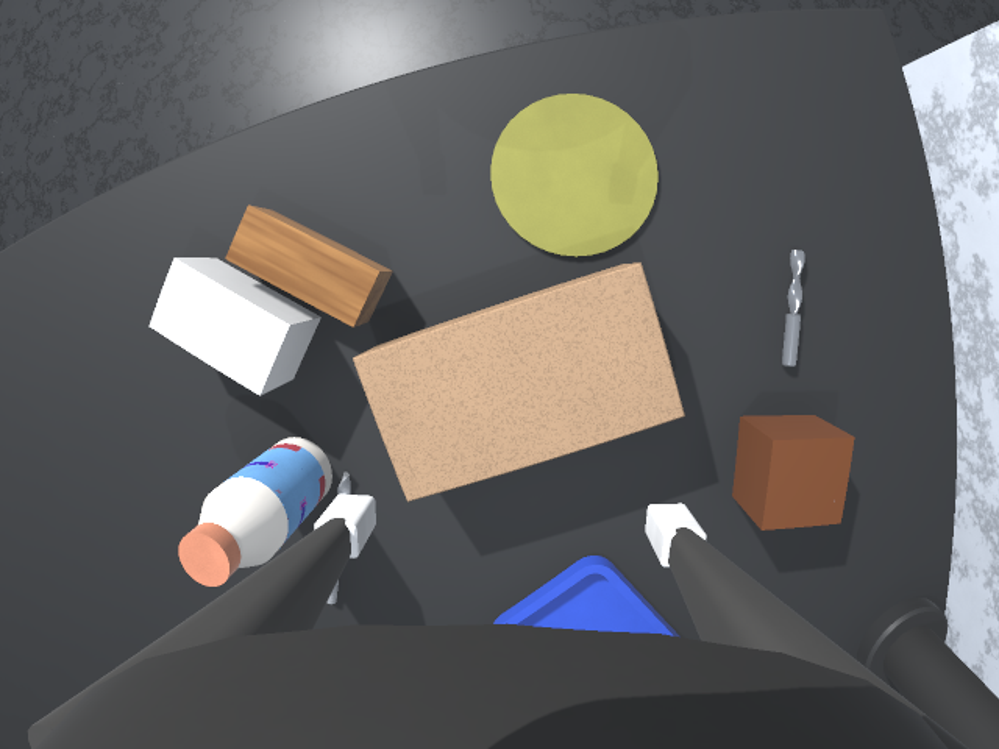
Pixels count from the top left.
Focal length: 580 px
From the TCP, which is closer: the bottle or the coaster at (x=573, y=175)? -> the bottle
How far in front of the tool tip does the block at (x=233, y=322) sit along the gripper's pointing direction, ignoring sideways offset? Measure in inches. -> 7.1 inches
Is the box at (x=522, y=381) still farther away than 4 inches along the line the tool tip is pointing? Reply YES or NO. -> YES
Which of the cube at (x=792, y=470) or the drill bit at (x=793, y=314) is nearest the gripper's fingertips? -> the cube
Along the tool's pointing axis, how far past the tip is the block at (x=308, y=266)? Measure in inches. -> 7.8 inches
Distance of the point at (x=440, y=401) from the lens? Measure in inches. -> 12.3 inches
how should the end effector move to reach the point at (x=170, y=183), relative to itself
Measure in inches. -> left 9.5 inches, then up 5.2 inches, then forward 9.2 inches
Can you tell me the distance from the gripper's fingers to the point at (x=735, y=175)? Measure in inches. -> 11.6 inches
